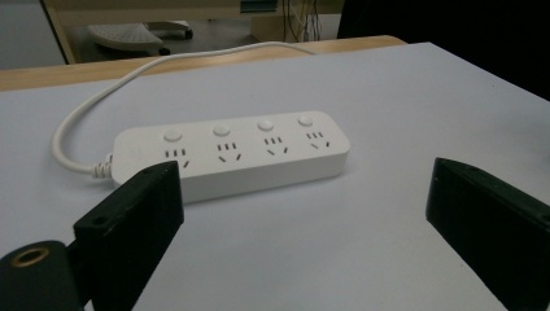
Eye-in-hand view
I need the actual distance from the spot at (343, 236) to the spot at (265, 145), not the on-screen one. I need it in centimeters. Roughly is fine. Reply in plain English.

The real-world distance between the spot at (343, 236) and the spot at (265, 145) is approximately 10 centimeters.

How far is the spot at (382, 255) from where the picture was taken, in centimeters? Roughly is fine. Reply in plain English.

The spot at (382, 255) is at a depth of 22 centimeters.

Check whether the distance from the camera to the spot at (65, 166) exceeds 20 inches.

Nope

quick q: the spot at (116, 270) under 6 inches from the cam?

Yep

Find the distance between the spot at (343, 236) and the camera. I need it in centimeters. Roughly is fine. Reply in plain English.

The camera sees the spot at (343, 236) at a depth of 23 centimeters.

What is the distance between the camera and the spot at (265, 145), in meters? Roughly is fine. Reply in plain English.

From where the picture was taken, the spot at (265, 145) is about 0.25 meters away.

